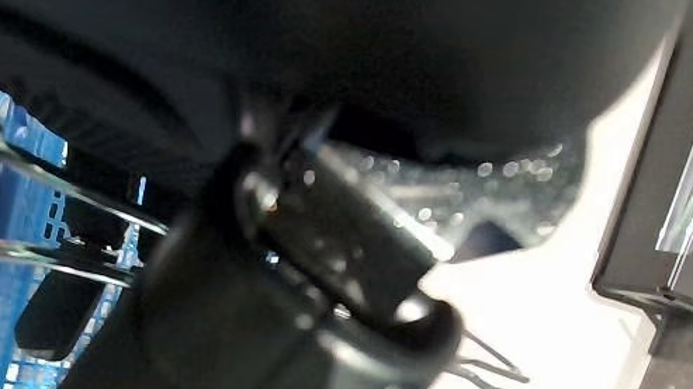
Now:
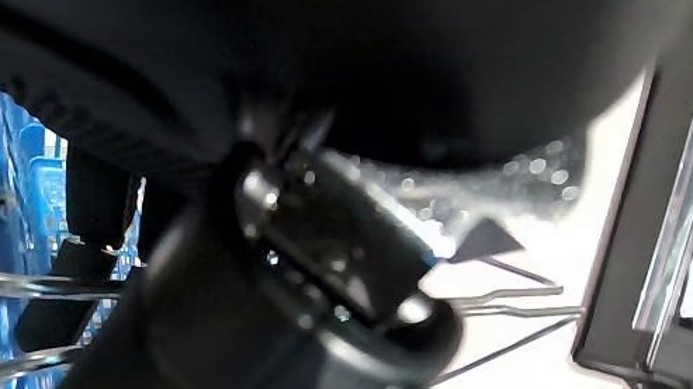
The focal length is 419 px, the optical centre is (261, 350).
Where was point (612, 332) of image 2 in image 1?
[634, 255]
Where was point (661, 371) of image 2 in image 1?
[682, 296]
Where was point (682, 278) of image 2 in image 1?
out of view
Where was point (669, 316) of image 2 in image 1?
out of view
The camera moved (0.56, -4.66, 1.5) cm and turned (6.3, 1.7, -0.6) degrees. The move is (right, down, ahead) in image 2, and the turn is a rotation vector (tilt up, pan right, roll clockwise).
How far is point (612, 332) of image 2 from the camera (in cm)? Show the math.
Same point in image 1: (634, 255)
Lens distortion: small
With the camera's turn undone = (634, 255) rotated by (-6.3, -1.7, 0.6) degrees = (607, 308)
Parallax in y = 308 - 332 = -24 px
Pixels from centre = 308 - 350 = -42 px
Depth = (focal length · move down - pixels from centre · move ahead) / parallax = (419 · (-4.66) - (-42) · 1.5) / (-24) = (-1952.54 - (-63)) / (-24) = -1889.54 / (-24) = 78.7 cm
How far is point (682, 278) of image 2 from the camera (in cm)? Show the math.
Same point in image 1: out of view, so can't triangulate
Depth ≈ 70.9 cm
